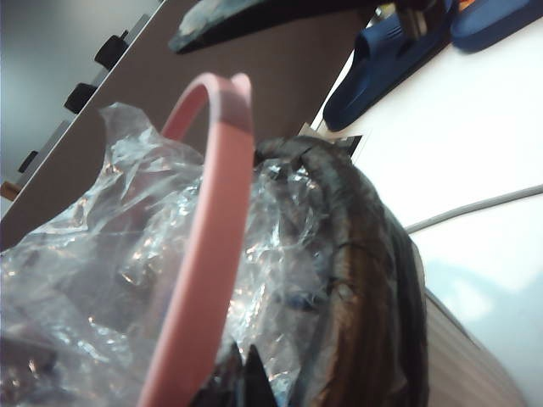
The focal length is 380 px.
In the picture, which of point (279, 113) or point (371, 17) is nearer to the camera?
point (279, 113)

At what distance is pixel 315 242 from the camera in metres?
0.16

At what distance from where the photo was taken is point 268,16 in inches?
4.68

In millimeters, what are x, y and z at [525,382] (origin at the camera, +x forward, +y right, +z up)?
(301, 193, -140)

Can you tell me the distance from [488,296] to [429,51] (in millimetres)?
422

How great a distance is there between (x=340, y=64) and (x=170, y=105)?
361mm

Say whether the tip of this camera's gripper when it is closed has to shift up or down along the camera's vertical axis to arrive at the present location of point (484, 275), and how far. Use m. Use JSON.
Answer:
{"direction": "down", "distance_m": 0.031}

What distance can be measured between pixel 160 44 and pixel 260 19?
20.44 inches

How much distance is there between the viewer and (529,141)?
418 millimetres

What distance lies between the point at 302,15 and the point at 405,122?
0.51m

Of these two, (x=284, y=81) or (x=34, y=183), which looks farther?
(x=284, y=81)

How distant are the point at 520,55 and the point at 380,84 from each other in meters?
0.20

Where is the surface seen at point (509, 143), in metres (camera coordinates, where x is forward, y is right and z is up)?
(0.435, 0.259, 0.069)

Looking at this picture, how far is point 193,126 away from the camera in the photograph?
0.61 meters

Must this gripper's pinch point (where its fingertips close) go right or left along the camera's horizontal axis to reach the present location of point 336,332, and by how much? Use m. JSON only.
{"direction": "right", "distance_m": 0.026}

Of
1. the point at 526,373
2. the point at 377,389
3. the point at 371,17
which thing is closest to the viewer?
the point at 377,389

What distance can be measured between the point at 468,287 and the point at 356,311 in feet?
1.02

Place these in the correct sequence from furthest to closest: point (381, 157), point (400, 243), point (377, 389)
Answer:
point (381, 157) > point (400, 243) > point (377, 389)

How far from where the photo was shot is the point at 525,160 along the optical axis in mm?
409

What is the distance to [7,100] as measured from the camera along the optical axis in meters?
3.69

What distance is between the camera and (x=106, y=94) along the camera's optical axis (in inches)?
21.30

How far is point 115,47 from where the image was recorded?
10.356ft

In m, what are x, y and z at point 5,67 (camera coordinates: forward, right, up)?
(3.605, -2.562, 1.289)

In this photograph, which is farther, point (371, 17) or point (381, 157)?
point (371, 17)

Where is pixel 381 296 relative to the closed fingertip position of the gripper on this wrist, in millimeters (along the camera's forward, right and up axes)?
(27, 42, 9)

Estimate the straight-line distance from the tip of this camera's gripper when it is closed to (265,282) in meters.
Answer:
0.06

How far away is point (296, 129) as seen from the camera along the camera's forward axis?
721mm
